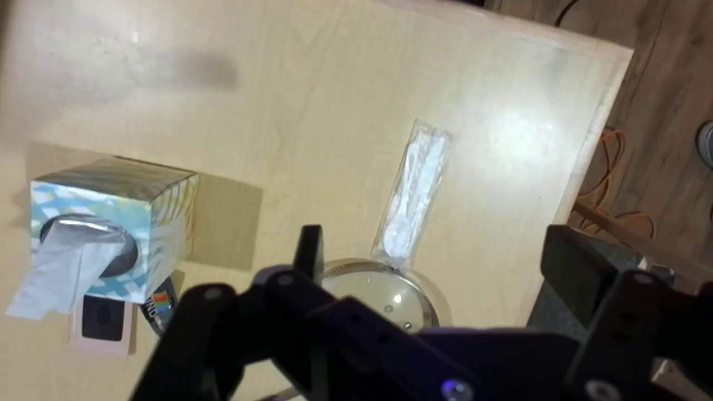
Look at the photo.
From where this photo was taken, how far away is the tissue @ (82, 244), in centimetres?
The tissue @ (82, 244) sits about 37 cm away.
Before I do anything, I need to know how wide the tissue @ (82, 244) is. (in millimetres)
Around 54 mm across.
